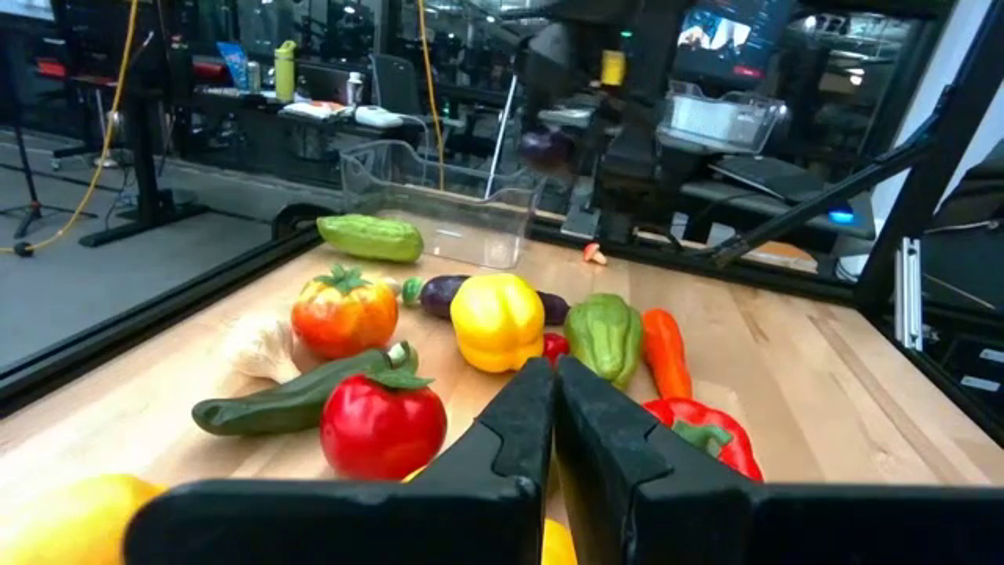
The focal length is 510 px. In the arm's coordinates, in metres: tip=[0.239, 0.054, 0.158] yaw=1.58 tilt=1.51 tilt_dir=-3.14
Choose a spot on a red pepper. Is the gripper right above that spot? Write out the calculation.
Red pepper: at (706, 426)
Where the gripper would land: below the picture
Error right in the picture ≈ 0.113 m
Error up in the picture ≈ 0.128 m
Picture right, in the arm's axes = (cos(yaw), sin(yaw)) = (cos(1.58), sin(1.58)) = (-0.009, 1.000)
Picture up, in the arm's axes = (-sin(yaw), cos(yaw)) = (-1.000, -0.009)
Move = error right · picture right + error up · picture up = 0.113 · (-0.009, 1.000) + 0.128 · (-1.000, -0.009) = (-0.129, 0.112) m
Target = tip + move = (0.239, 0.054) + (-0.129, 0.112) = (0.110, 0.166) m
Distance to move = √((-0.129)² + 0.112²) = 0.171 m
Lined up (within 0.02 m)? 0.171 ≥ 0.02, so no
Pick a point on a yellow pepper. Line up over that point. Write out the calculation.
Yellow pepper: at (496, 308)
Where the gripper would land: below the picture
Error right in the picture ≈ -0.002 m
Error up in the picture ≈ 0.274 m
Picture right, in the arm's axes = (cos(yaw), sin(yaw)) = (cos(1.58), sin(1.58)) = (-0.009, 1.000)
Picture up, in the arm's axes = (-sin(yaw), cos(yaw)) = (-1.000, -0.009)
Move = error right · picture right + error up · picture up = -0.002 · (-0.009, 1.000) + 0.274 · (-1.000, -0.009) = (-0.274, -0.004) m
Target = tip + move = (0.239, 0.054) + (-0.274, -0.004) = (-0.035, 0.050) m
Distance to move = √((-0.274)² + (-0.004)²) = 0.274 m
Lined up to begin with (within 0.02 m)? 0.274 ≥ 0.02, so no
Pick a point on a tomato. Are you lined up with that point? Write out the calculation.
Tomato: at (347, 305)
Where the gripper would land: below the picture
Error right in the picture ≈ -0.117 m
Error up in the picture ≈ 0.257 m
Picture right, in the arm's axes = (cos(yaw), sin(yaw)) = (cos(1.58), sin(1.58)) = (-0.009, 1.000)
Picture up, in the arm's axes = (-sin(yaw), cos(yaw)) = (-1.000, -0.009)
Move = error right · picture right + error up · picture up = -0.117 · (-0.009, 1.000) + 0.257 · (-1.000, -0.009) = (-0.256, -0.119) m
Target = tip + move = (0.239, 0.054) + (-0.256, -0.119) = (-0.017, -0.065) m
Distance to move = √((-0.256)² + (-0.119)²) = 0.282 m
Lined up (within 0.02 m)? 0.282 ≥ 0.02, so no
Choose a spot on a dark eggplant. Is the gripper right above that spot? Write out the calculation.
Dark eggplant: at (441, 289)
Where the gripper would land: below the picture
Error right in the picture ≈ -0.054 m
Error up in the picture ≈ 0.354 m
Picture right, in the arm's axes = (cos(yaw), sin(yaw)) = (cos(1.58), sin(1.58)) = (-0.009, 1.000)
Picture up, in the arm's axes = (-sin(yaw), cos(yaw)) = (-1.000, -0.009)
Move = error right · picture right + error up · picture up = -0.054 · (-0.009, 1.000) + 0.354 · (-1.000, -0.009) = (-0.354, -0.057) m
Target = tip + move = (0.239, 0.054) + (-0.354, -0.057) = (-0.115, -0.003) m
Distance to move = √((-0.354)² + (-0.057)²) = 0.359 m
Lined up (within 0.02 m)? 0.359 ≥ 0.02, so no
